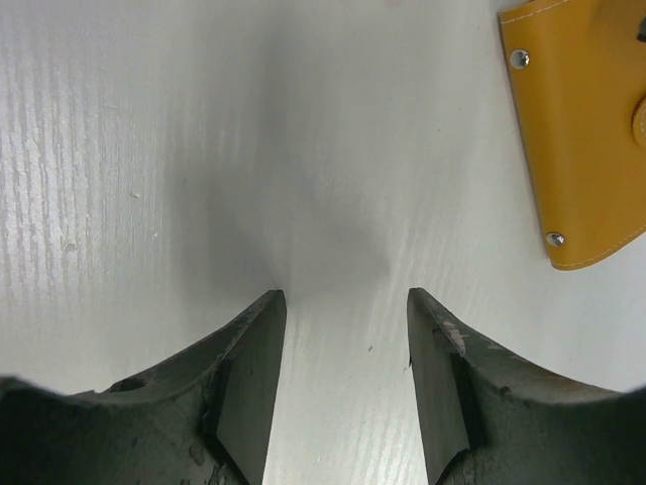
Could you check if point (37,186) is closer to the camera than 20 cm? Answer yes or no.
yes
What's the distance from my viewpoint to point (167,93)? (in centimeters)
12.5 cm
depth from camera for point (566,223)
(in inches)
6.6 in
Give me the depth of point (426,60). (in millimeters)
143 mm
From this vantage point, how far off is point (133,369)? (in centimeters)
14.6 cm
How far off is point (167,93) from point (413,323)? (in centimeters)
9.8 cm
